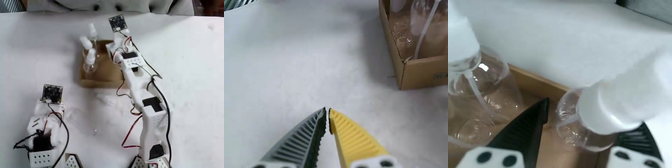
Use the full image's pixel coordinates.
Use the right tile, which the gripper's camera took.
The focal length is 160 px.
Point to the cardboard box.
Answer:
(538, 82)

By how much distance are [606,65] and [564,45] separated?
0.066 meters

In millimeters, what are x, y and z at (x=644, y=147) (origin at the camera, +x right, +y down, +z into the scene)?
(42, 33, 82)

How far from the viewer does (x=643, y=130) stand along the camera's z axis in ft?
0.307

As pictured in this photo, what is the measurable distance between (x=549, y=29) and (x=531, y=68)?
71 mm

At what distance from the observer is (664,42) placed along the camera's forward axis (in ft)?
0.805

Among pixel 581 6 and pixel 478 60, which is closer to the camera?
pixel 478 60

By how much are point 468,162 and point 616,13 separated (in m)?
0.274

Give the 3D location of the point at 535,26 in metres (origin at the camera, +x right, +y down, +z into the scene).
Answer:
(-0.041, -0.087, 0.237)

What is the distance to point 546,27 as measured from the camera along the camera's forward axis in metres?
0.238

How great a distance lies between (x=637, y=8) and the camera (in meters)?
0.246

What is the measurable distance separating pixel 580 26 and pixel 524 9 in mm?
91

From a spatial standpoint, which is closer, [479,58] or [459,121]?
[479,58]

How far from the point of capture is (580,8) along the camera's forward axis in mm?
257

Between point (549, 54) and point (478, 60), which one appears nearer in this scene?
point (478, 60)

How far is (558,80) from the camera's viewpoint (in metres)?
0.203

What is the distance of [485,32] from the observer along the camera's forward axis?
0.227m

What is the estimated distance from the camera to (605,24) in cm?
25.0

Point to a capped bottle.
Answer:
[571, 129]
